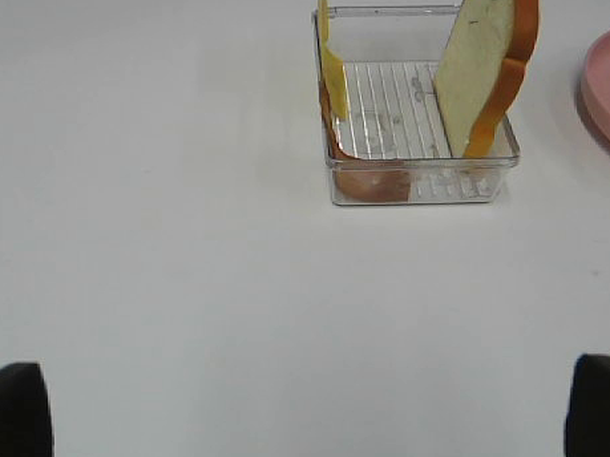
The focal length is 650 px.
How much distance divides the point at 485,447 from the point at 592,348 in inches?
3.93

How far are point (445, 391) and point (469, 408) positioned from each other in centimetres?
1.6

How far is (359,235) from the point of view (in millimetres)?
460

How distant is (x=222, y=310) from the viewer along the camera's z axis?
0.416 metres

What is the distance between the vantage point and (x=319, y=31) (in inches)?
20.47

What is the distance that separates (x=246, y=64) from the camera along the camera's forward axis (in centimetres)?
58.6

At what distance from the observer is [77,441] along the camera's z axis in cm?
35.7

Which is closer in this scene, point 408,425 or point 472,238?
point 408,425

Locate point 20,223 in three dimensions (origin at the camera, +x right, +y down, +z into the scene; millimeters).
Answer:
(-196, -3, 456)

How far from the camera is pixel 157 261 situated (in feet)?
1.441

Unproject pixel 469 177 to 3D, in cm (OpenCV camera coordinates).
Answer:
(11.7, -3.6, 46.5)

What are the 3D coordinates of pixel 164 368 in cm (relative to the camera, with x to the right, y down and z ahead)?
(-8.3, 8.3, 38.7)

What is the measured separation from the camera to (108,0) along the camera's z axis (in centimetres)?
64.5

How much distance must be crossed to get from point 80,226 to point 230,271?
0.112m

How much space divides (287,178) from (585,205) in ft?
0.725

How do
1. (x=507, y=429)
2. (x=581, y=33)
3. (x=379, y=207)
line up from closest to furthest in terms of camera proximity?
(x=507, y=429), (x=379, y=207), (x=581, y=33)

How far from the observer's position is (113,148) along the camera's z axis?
1.671ft

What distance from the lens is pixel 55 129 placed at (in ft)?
1.709

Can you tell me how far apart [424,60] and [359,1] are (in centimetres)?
11.1

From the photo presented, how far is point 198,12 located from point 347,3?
147 millimetres

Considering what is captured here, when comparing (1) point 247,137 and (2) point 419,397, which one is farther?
(1) point 247,137

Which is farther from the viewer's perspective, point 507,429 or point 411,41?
point 411,41

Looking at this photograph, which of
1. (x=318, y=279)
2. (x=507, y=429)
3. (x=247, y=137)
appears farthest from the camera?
(x=247, y=137)
